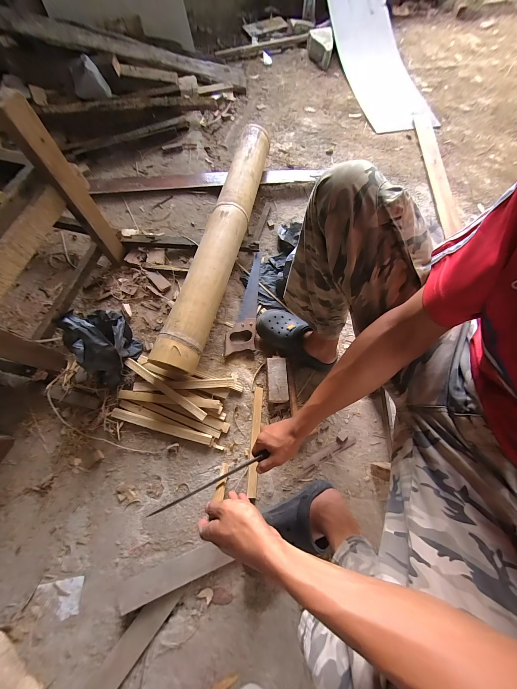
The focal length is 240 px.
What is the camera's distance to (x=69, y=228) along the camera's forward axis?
76.9 cm

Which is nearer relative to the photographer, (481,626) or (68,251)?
(481,626)

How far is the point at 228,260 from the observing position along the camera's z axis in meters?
0.695

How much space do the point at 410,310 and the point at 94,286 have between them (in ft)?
2.842

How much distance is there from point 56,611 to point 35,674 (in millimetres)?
95

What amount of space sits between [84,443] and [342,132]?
168.9 cm

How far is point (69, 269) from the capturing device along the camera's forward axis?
2.611ft

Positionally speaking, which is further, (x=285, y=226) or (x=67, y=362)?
(x=285, y=226)

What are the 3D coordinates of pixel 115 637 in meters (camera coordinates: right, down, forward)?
(-0.307, 0.627, 0.504)

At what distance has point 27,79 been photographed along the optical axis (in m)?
1.010

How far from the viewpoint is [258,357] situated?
0.753 m

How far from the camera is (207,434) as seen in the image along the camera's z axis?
2.071ft

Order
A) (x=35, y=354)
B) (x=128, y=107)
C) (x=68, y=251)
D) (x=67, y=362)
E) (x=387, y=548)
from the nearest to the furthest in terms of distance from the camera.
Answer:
(x=387, y=548), (x=35, y=354), (x=67, y=362), (x=68, y=251), (x=128, y=107)

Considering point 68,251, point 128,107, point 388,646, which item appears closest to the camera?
point 388,646

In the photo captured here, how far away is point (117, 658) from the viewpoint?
49.1cm

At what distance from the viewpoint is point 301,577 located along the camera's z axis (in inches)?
9.79

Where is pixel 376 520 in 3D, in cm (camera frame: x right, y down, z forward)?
(31.0, 46.0, 61.6)

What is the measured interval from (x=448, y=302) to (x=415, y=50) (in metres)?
2.534

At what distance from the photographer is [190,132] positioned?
100.3 centimetres

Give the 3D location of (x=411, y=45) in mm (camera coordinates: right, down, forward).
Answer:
(1066, -2076, 1634)

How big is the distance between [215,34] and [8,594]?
2.251m

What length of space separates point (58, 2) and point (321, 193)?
5.151 ft

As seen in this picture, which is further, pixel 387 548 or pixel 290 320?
pixel 290 320
